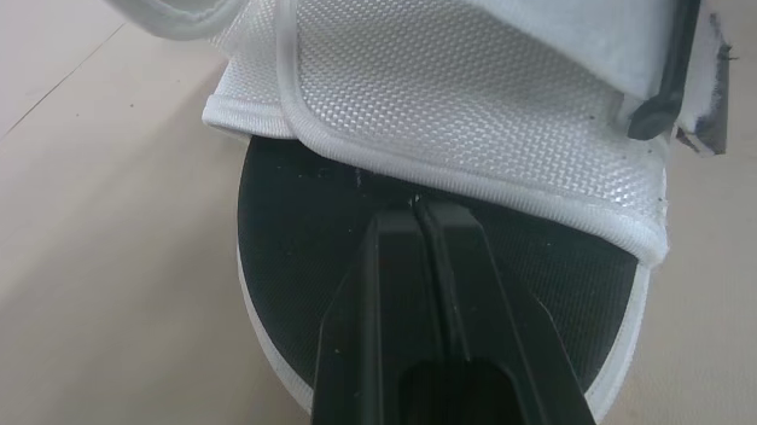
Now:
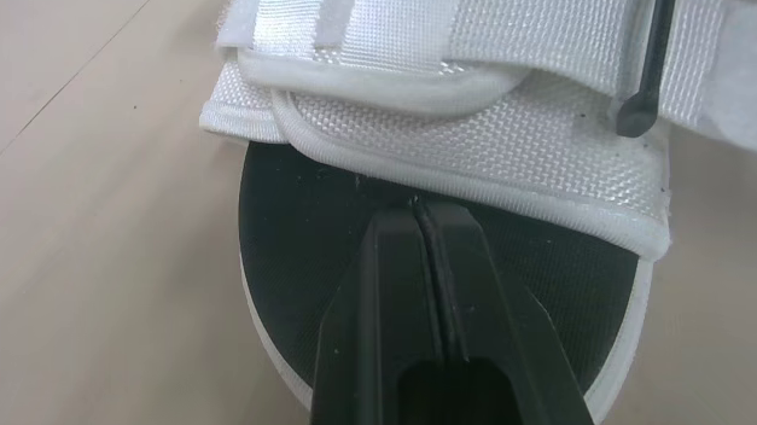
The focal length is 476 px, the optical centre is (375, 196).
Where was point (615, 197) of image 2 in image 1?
[620, 199]
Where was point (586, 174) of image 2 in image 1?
[593, 175]
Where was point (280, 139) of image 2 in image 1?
[286, 134]
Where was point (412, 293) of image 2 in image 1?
on the gripper
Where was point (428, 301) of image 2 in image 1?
on the gripper
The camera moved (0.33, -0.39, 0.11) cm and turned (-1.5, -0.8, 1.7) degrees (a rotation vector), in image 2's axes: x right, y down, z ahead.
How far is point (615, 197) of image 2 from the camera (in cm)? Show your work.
Same point in image 1: (620, 199)
Lens distortion: small
Without the rotation = (620, 199) rotated by (1.5, 0.8, -1.7) degrees = (628, 179)
Parallax in y = 179 - 197 = -18 px
Pixels from centre = 179 - 196 = -17 px
Depth = (focal length * move down - pixels from centre * move ahead) / parallax = (476 * (-0.39) - (-17) * 0.11) / (-18) = (-185.64 - (-1.87)) / (-18) = -183.77 / (-18) = 10.2 cm
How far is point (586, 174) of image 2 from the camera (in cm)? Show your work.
Same point in image 1: (593, 175)
Lens distortion: small
Without the rotation = (593, 175) rotated by (1.5, 0.8, -1.7) degrees = (601, 156)
Parallax in y = 156 - 174 = -18 px
Pixels from centre = 156 - 196 = -40 px
Depth = (focal length * move down - pixels from centre * move ahead) / parallax = (476 * (-0.39) - (-40) * 0.11) / (-18) = (-185.64 - (-4.4)) / (-18) = -181.24 / (-18) = 10.1 cm
